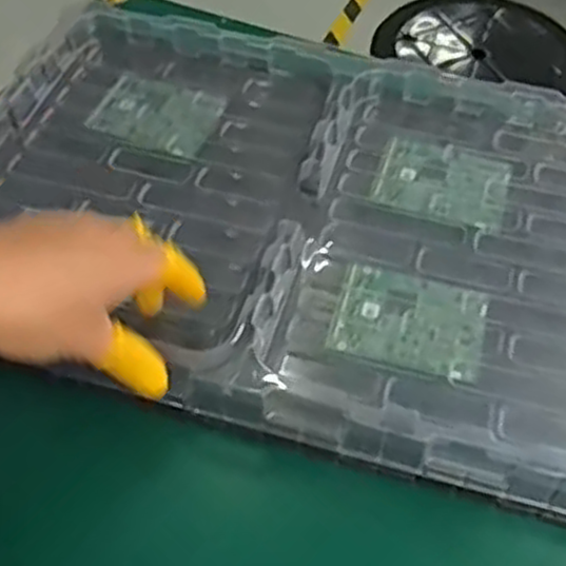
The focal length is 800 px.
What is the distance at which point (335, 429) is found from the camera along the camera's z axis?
44.0cm

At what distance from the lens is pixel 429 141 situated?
60.4 centimetres

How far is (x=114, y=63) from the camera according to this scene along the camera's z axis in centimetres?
63.9

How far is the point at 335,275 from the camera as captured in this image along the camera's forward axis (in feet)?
1.688

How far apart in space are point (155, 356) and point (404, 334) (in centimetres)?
16.3

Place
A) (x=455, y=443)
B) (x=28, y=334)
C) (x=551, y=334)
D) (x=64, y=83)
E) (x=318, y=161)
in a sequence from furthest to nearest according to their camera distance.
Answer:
(x=64, y=83) → (x=318, y=161) → (x=551, y=334) → (x=455, y=443) → (x=28, y=334)

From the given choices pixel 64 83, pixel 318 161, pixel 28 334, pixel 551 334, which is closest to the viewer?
pixel 28 334

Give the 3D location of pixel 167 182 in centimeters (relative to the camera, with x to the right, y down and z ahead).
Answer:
(-8.1, -7.0, 55.9)

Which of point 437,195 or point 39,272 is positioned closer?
point 39,272

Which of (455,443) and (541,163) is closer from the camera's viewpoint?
(455,443)

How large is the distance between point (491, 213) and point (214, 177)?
194 millimetres

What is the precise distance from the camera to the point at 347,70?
61.6cm

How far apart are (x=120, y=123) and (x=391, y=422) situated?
0.321m

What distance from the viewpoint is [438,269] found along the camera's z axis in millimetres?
522

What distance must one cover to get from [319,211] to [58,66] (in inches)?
9.71

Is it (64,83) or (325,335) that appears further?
(64,83)

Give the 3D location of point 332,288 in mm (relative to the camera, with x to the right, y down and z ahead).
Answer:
(31, 3, 510)

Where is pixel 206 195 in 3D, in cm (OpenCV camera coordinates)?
(-5.3, -6.0, 55.2)

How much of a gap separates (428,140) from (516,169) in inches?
2.75

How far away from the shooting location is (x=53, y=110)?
0.604m

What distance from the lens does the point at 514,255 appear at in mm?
526

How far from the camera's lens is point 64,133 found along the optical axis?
594 millimetres

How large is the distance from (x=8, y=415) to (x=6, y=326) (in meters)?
0.108
